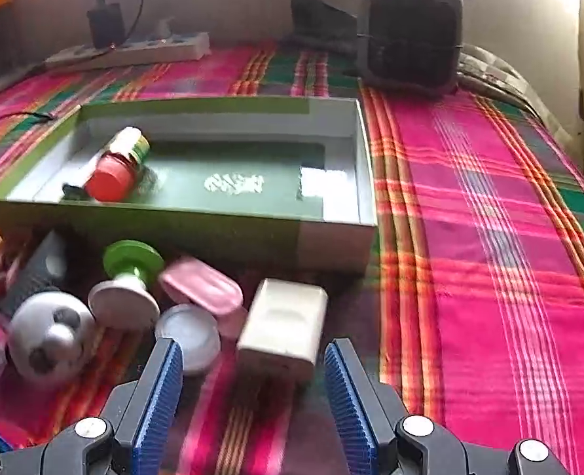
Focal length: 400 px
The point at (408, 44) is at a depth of 38.7 centimeters.
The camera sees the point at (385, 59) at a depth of 40.4 centimeters.
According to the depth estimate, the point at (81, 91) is 43.6 centimeters from the camera.
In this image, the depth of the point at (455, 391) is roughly 16.2 centimeters.
